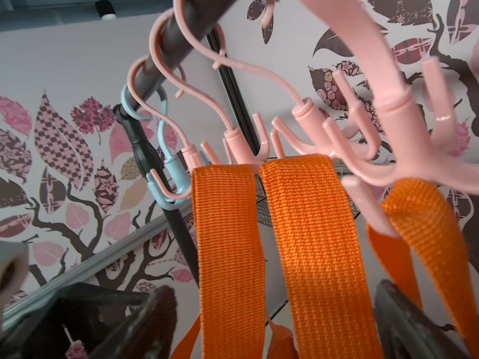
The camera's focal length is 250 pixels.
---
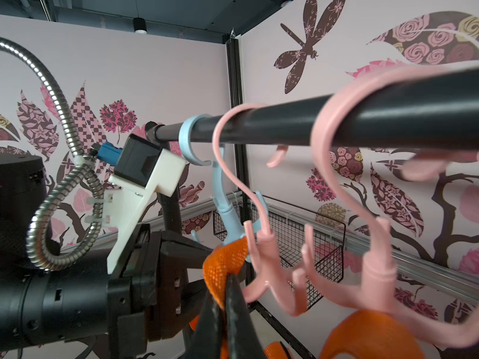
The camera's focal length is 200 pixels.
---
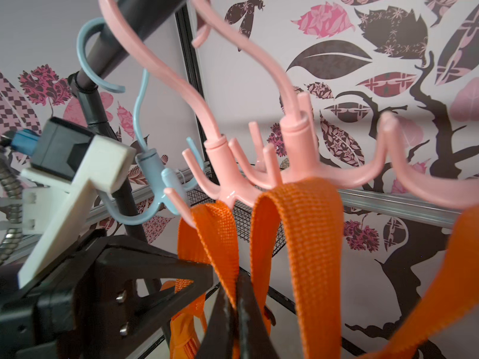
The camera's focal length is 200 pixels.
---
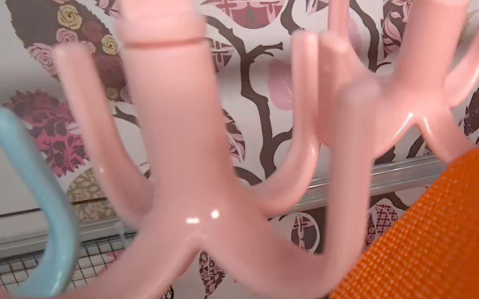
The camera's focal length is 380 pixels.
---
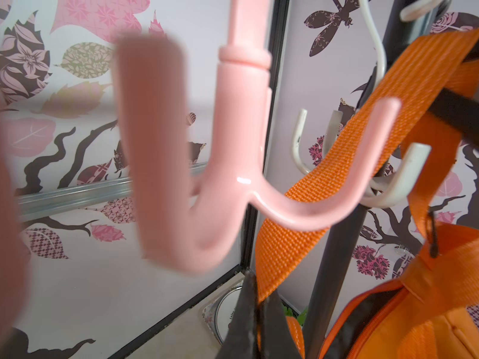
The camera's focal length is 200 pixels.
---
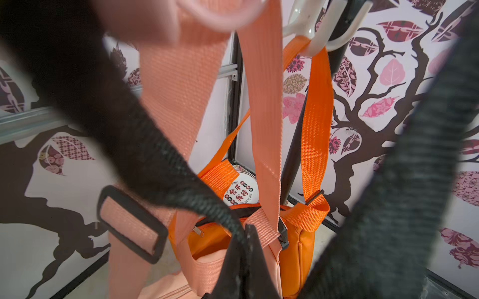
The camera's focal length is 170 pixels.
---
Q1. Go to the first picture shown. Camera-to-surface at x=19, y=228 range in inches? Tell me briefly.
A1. The depth is 23.6 inches.

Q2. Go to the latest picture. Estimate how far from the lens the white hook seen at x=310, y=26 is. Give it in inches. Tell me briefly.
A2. I'd estimate 5.4 inches.

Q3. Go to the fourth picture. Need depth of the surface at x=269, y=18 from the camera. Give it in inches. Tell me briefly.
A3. That's 17.1 inches.

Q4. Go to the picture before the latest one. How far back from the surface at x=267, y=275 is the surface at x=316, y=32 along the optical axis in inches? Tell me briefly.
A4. By about 17.4 inches.

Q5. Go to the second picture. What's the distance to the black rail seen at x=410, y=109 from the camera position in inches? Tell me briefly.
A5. That's 2.2 inches.

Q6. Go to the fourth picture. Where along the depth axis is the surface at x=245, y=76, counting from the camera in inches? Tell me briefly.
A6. It's roughly 17.8 inches from the lens.

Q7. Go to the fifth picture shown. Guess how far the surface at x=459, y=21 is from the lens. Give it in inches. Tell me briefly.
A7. The depth is 13.2 inches.

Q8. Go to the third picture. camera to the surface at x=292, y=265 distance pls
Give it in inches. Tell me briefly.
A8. About 2.7 inches.

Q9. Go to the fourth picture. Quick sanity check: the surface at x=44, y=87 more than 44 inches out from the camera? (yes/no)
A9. no

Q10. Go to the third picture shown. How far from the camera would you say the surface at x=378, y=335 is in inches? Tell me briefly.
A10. 21.0 inches.

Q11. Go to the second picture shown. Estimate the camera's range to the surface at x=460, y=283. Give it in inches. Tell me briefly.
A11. Depth: 14.2 inches.

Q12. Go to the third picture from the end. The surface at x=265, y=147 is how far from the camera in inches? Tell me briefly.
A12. The surface at x=265, y=147 sits about 18.9 inches away.

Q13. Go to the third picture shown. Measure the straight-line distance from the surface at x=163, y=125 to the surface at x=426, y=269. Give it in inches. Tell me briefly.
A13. Roughly 28.5 inches in a straight line.

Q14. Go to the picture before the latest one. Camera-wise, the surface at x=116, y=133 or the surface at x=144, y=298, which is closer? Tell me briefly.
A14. the surface at x=116, y=133

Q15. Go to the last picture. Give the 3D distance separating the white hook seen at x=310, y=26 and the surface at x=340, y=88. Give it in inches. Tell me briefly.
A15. Roughly 18.2 inches.

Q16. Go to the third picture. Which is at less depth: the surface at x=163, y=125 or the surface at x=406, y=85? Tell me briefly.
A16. Should be the surface at x=406, y=85.

